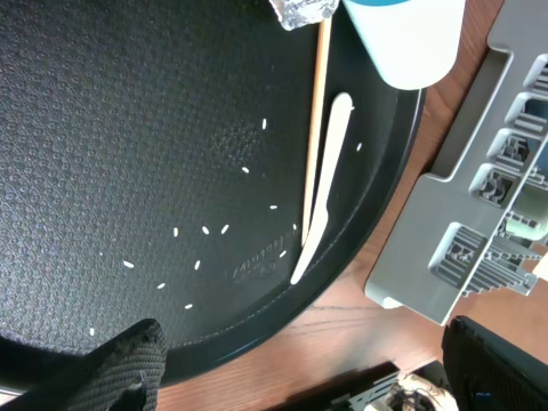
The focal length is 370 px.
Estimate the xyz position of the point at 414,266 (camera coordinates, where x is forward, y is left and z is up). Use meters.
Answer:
(0.409, -0.160, -0.069)

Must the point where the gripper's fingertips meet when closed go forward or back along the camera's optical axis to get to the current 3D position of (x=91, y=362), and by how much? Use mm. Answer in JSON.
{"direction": "back", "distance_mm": 23}

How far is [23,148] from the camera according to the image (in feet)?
0.573

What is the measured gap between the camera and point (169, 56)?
194 mm

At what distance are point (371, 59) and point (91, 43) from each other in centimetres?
17.6

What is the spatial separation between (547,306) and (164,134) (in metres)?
0.923

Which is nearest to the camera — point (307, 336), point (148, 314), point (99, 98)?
point (99, 98)

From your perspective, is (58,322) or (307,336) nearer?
(58,322)

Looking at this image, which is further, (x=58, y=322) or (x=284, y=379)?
(x=284, y=379)

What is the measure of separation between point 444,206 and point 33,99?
37.0 cm

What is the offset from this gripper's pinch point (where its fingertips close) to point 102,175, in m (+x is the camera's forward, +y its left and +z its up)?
(0.106, 0.096, 0.050)

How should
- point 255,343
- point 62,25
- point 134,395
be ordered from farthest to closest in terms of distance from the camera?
point 255,343 → point 62,25 → point 134,395

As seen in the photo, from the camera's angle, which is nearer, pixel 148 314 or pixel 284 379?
pixel 148 314

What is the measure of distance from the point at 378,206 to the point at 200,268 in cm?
18.5

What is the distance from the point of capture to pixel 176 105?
208mm

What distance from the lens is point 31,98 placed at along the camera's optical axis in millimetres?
168

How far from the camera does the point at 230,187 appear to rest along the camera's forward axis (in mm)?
256

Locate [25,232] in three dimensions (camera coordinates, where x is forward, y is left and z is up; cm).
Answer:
(19.1, 12.1, -1.3)

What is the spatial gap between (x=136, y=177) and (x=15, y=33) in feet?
0.269

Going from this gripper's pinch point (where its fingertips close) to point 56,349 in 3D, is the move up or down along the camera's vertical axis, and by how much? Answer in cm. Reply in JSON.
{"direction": "down", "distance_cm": 5.2}

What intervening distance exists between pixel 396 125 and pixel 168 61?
217mm

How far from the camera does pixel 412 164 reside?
15.76 inches

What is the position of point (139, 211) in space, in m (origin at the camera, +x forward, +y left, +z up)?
(0.223, 0.077, -0.004)

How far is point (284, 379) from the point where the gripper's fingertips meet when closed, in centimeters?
37.2

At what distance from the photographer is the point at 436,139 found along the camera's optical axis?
16.00 inches

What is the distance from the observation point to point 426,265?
1.311 ft

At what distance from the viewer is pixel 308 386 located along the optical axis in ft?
1.562
